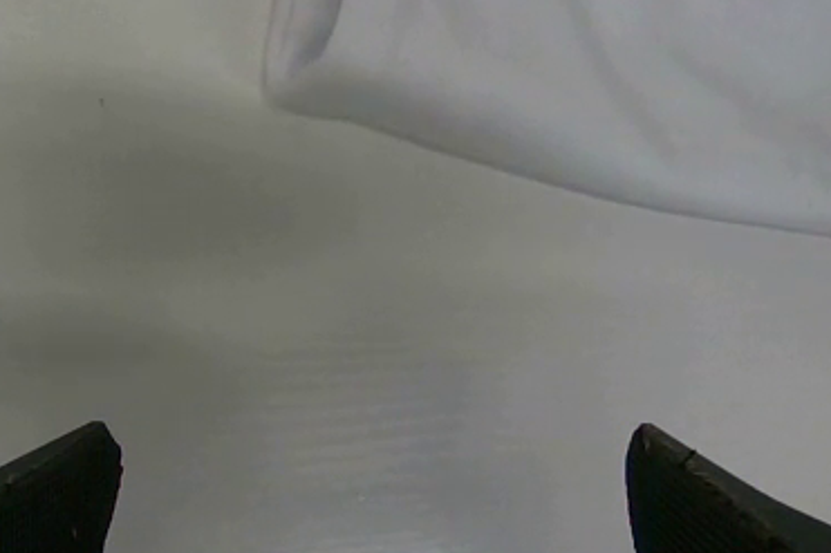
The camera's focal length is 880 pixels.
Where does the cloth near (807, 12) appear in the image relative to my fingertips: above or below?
above

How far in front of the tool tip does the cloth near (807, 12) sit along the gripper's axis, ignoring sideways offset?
149 millimetres

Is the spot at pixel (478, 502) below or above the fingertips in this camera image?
below

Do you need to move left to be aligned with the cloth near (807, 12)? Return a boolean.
false

